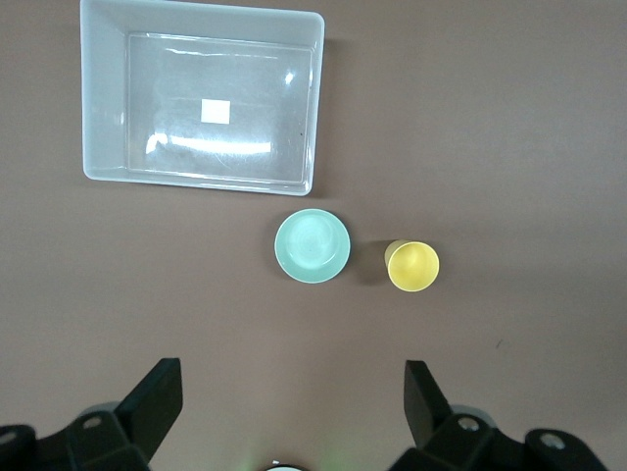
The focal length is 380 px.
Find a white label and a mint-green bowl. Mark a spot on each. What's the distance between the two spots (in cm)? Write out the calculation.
White label: pixel (217, 110), depth ~ 60.7 cm
Mint-green bowl: pixel (312, 242), depth ~ 64.4 cm
Difference across the image ~ 26.1 cm
Depth difference = 64.4 - 60.7 = 3.7 cm
Straight-line distance = sqrt(difference across the image**2 + depth difference**2) = sqrt(26.1**2 + 3.7**2) = 26.4 cm
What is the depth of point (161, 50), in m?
0.591
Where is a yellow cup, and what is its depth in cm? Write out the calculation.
Pixel: (412, 262)
Opposite edges: (387, 266), (438, 266)
Span in pixels = 438 - 387 = 51 px
True span ~ 7.6 cm
Distance = focal length * true span / span in pixels = 380 * 7.6 / 51 = 56.6 cm
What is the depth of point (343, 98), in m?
0.605
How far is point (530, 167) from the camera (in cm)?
62.7
